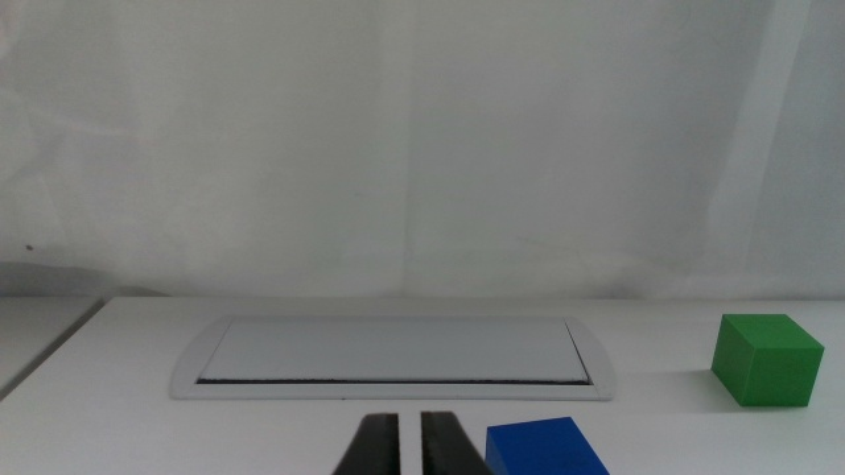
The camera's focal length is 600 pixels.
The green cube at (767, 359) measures 74 mm across.
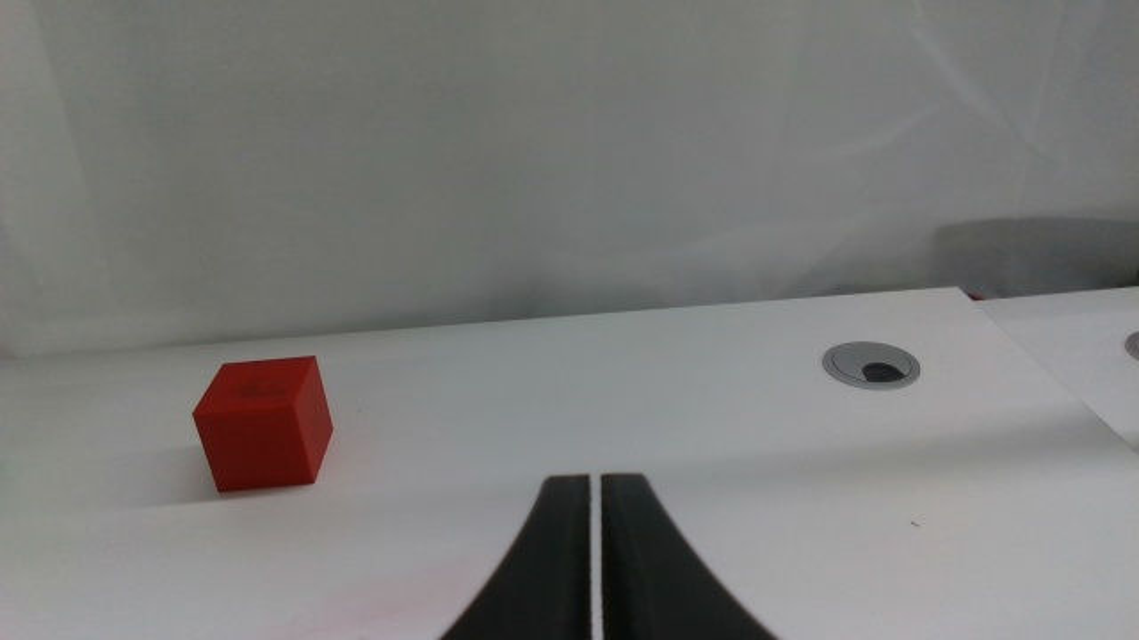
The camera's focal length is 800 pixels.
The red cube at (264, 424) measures 70 mm across.
